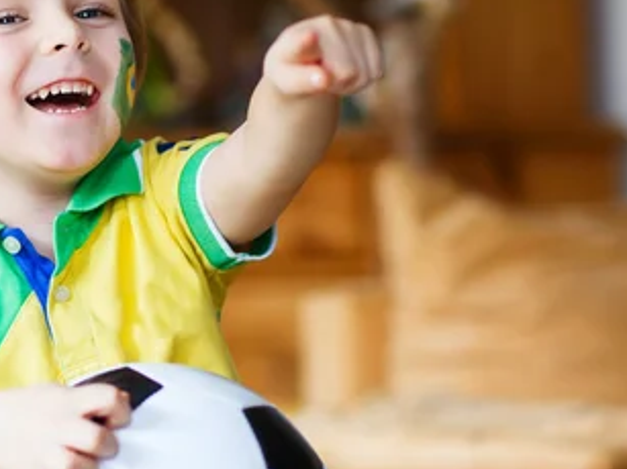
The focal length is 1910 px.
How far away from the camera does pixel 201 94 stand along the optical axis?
3979mm

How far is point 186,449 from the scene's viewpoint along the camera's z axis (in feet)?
3.47

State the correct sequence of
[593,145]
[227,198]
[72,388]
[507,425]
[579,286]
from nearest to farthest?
1. [72,388]
2. [227,198]
3. [507,425]
4. [579,286]
5. [593,145]

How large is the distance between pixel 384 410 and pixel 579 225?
718 mm

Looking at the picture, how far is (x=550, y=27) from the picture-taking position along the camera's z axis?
3.82m

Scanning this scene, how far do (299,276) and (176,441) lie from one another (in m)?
2.60

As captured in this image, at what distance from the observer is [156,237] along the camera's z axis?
128cm

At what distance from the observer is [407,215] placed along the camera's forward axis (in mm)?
2563

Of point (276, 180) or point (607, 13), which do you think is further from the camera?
point (607, 13)

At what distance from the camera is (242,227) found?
1.26 metres

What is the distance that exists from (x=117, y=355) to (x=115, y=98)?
167mm

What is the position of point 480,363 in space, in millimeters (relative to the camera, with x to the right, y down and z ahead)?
(213, 165, 2446)

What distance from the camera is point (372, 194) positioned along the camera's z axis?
12.1 ft

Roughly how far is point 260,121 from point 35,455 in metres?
0.27

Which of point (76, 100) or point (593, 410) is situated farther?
point (593, 410)

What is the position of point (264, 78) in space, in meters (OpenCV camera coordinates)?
(-0.03, -0.10, 1.17)

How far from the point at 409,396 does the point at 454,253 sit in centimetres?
36

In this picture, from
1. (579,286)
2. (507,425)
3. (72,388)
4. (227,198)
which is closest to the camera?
(72,388)

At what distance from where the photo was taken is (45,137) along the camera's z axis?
121cm

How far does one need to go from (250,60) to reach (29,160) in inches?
113

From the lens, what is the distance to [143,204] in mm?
1289

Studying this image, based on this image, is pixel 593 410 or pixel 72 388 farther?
pixel 593 410

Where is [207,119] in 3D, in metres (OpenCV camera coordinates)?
(-0.22, -0.24, 3.96)
